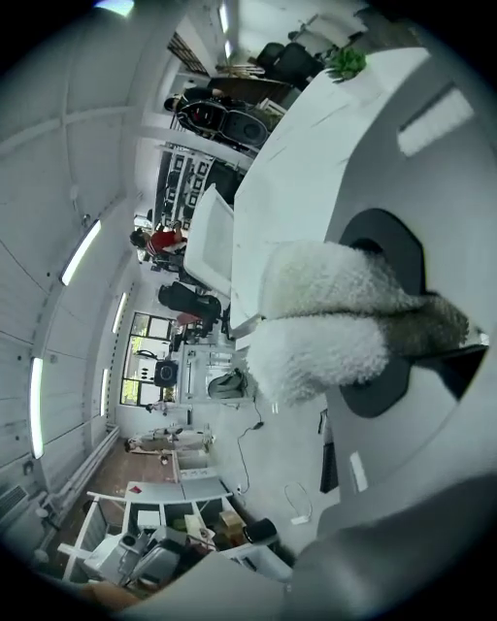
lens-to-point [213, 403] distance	127.1 centimetres
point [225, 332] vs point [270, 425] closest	Point [270, 425]
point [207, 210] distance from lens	37.5 centimetres
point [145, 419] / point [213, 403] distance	490.7 centimetres
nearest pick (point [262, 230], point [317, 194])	Point [317, 194]
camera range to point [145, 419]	378.3 centimetres
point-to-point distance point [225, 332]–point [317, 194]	241.9 centimetres
